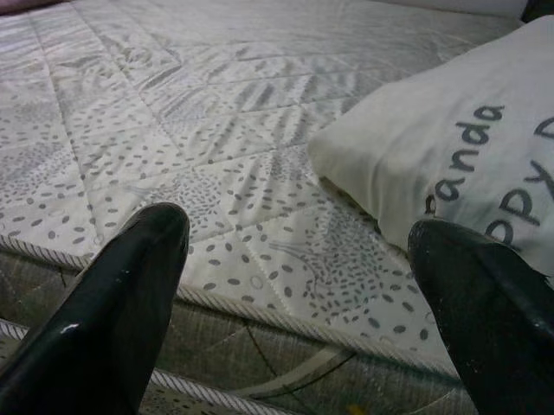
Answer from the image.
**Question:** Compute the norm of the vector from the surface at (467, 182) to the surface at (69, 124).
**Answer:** 40.3 centimeters

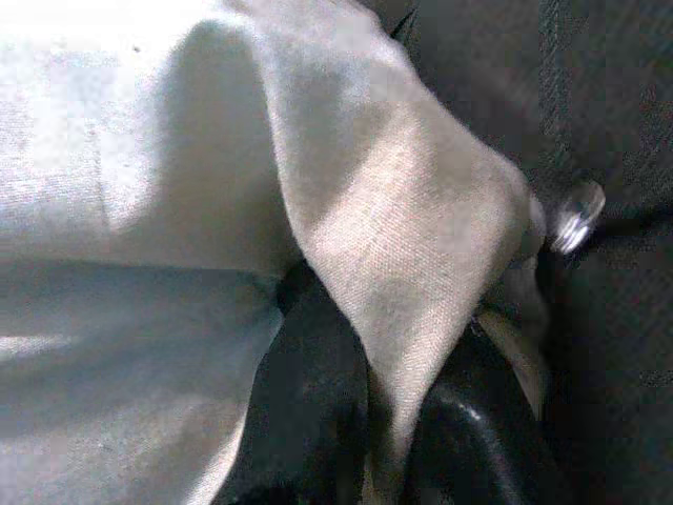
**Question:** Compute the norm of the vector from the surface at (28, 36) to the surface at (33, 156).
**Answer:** 1.9 centimeters

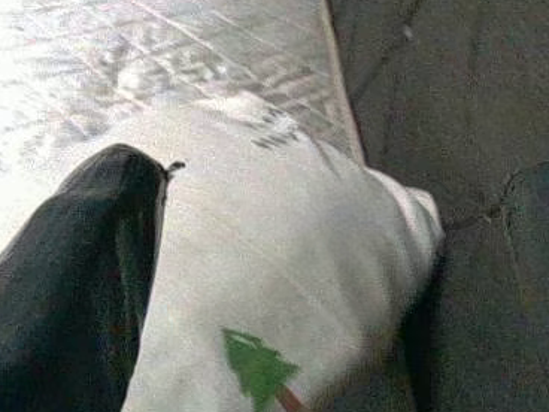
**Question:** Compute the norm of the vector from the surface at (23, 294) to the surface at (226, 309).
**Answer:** 27.9 centimeters

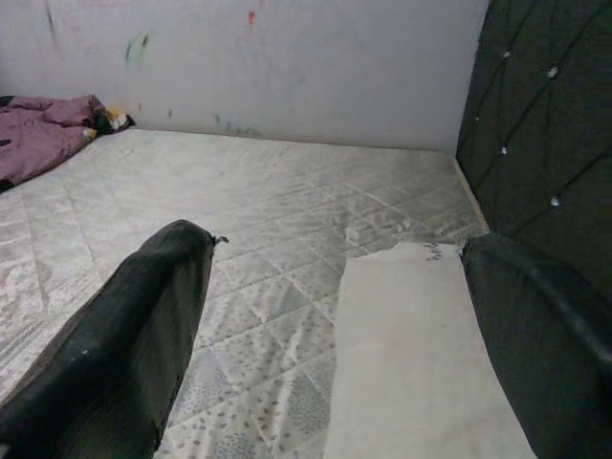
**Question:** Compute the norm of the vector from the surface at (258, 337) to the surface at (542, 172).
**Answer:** 53.9 centimeters

